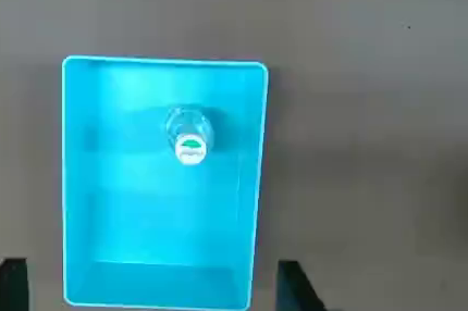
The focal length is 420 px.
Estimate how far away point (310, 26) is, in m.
0.582
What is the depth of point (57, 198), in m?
0.628
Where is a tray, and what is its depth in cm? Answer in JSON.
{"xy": [111, 221], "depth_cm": 63.2}
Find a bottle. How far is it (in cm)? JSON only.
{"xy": [188, 136], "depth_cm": 43.1}
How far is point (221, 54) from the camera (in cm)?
59.0
